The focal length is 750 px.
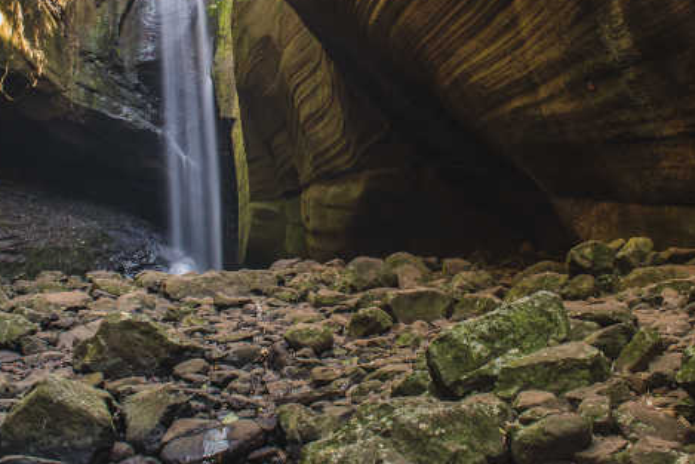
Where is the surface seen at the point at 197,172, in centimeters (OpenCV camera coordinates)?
(-399, -160, 1981)

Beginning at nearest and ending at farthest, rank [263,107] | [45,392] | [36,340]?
[45,392] < [36,340] < [263,107]

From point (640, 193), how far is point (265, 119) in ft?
28.4

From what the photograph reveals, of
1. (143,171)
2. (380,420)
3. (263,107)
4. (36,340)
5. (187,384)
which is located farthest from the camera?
(143,171)

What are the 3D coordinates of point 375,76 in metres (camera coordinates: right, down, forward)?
(0.39, -2.18, 10.33)

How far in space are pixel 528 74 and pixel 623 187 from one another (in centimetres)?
146

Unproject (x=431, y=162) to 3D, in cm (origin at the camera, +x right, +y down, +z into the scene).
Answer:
(130, -109, 1158)

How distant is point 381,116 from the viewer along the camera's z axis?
11.3m

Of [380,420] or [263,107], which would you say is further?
[263,107]

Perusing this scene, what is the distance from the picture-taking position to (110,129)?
1754cm

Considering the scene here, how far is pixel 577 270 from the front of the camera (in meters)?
7.23

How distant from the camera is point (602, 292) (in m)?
6.56

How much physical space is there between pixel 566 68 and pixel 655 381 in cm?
404

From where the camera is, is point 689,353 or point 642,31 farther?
point 642,31

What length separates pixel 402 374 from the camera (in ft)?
17.3

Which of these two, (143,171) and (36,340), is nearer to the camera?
(36,340)

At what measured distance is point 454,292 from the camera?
24.9ft

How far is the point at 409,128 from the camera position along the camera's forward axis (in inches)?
436

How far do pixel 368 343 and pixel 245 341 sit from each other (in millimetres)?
1181

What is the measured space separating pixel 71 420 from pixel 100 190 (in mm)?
15602

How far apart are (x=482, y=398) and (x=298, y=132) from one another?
9951 millimetres

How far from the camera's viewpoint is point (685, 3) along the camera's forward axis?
568 centimetres

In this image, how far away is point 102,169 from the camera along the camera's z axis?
61.6 feet
